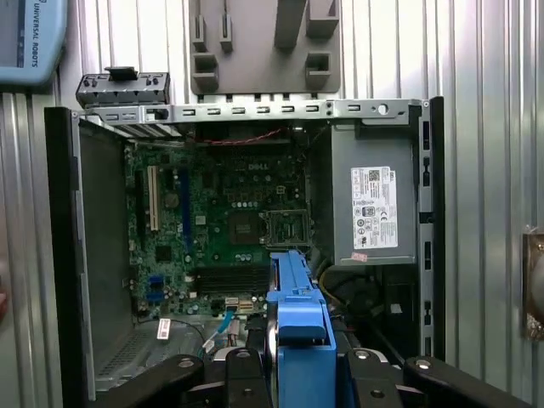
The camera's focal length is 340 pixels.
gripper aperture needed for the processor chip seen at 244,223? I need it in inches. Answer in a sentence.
The estimated width of the processor chip seen at 244,223 is 1.6 in.
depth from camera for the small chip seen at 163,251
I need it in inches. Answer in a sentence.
From the viewpoint of this photo, the small chip seen at 163,251 is 17.8 in away.
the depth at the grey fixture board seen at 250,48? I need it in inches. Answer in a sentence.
Relative to the camera, the grey fixture board seen at 250,48 sits at a depth of 18.0 in.
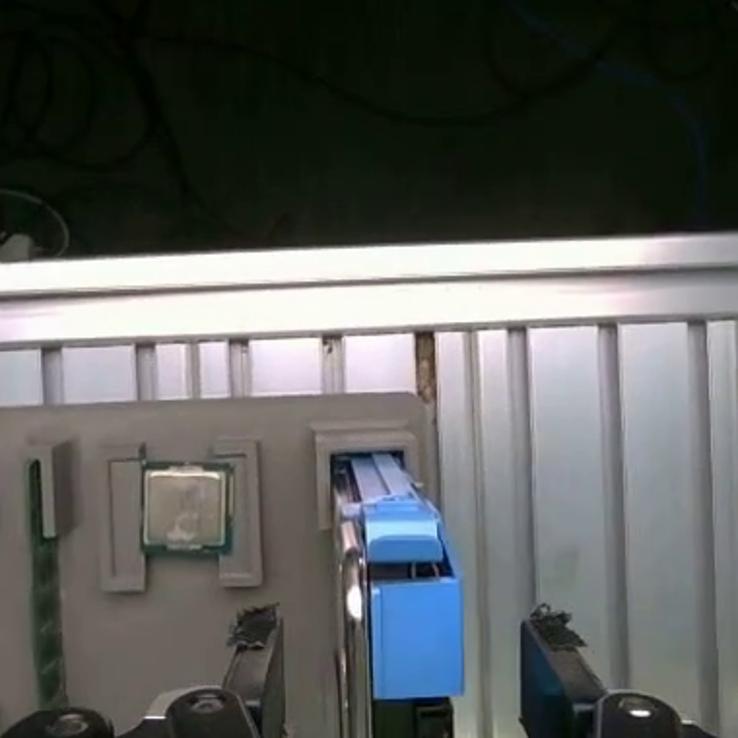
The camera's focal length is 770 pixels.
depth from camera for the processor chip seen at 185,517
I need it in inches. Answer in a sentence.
From the viewpoint of this photo, the processor chip seen at 185,517 is 12.0 in away.
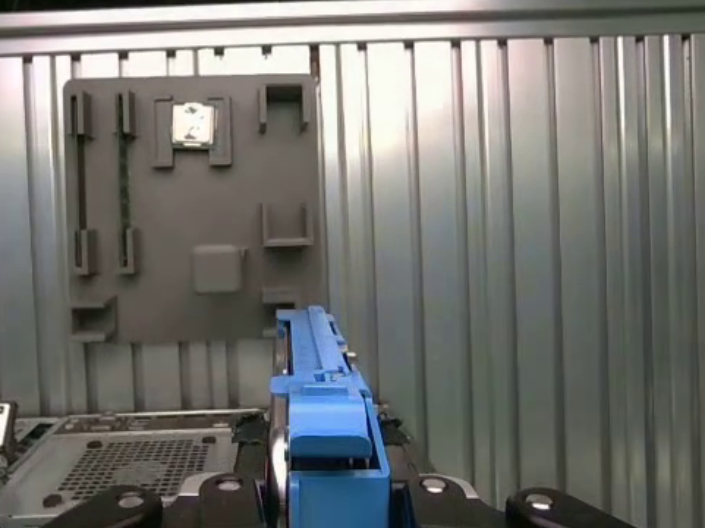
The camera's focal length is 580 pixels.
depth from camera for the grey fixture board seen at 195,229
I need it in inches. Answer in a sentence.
From the viewpoint of this photo, the grey fixture board seen at 195,229 is 18.7 in away.
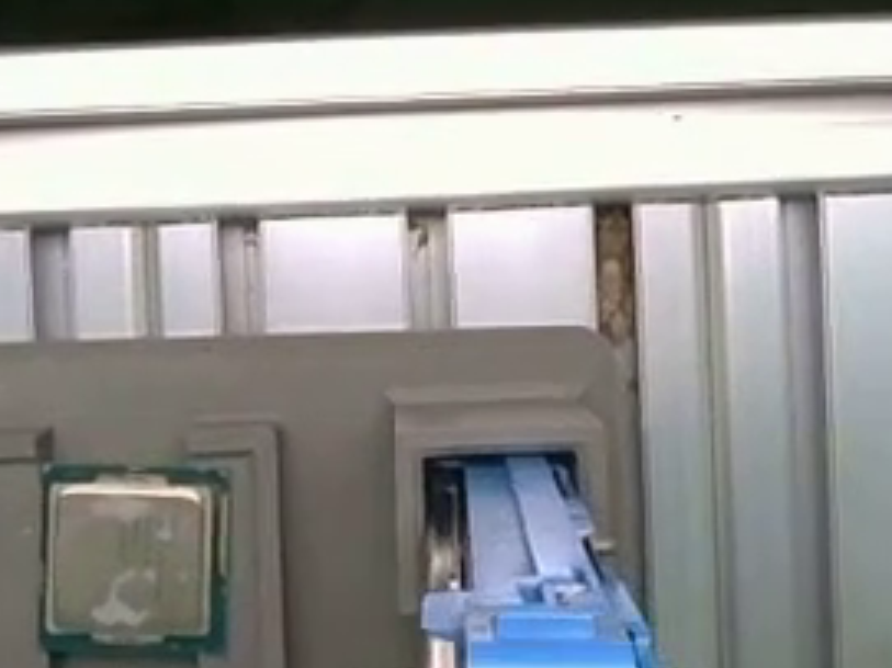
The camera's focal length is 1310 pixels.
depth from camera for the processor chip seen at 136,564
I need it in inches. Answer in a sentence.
From the viewpoint of this photo, the processor chip seen at 136,564 is 10.0 in away.
